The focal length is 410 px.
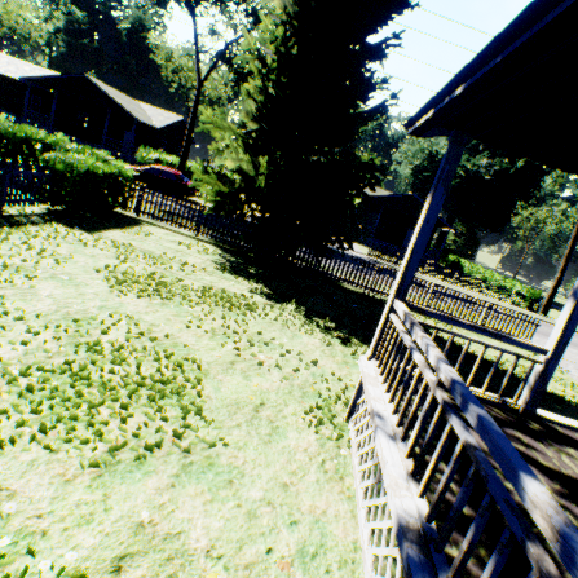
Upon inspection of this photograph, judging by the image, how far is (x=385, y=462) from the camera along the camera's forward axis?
3624 mm

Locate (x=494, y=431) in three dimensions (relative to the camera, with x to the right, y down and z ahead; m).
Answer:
(1.27, 0.88, 2.46)

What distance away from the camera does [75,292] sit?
7.98 m

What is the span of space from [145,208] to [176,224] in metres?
1.39

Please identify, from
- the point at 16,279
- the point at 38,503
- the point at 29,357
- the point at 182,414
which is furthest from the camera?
the point at 16,279

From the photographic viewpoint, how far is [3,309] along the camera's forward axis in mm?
6540

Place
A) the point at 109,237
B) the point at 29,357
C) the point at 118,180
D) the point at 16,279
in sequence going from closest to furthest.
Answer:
the point at 29,357
the point at 16,279
the point at 109,237
the point at 118,180

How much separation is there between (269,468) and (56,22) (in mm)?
102737

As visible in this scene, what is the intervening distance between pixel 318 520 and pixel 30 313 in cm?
531

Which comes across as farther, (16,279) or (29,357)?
(16,279)

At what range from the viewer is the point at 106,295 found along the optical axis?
27.3 feet

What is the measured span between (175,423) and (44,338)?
2.48 m

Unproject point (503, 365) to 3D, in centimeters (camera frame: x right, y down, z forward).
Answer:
(694, 246, 1283)

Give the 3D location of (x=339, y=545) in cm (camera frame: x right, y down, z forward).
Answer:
(50, 249, 398)

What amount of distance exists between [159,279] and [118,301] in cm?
202

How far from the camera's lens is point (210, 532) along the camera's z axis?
3732 mm

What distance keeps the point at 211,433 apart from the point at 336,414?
2.20 metres

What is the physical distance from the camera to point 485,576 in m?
2.12

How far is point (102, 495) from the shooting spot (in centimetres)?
380

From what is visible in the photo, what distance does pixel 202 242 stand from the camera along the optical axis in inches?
653

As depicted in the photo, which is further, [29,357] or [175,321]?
[175,321]

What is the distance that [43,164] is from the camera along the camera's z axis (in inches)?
522

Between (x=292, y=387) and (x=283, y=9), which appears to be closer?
(x=292, y=387)
